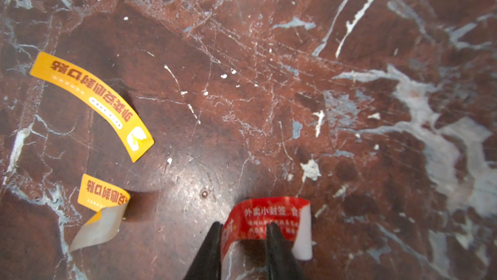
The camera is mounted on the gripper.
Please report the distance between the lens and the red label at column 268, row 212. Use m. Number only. 0.100
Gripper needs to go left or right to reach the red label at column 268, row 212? right
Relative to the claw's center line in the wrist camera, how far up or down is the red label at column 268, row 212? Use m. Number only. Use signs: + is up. 0.003
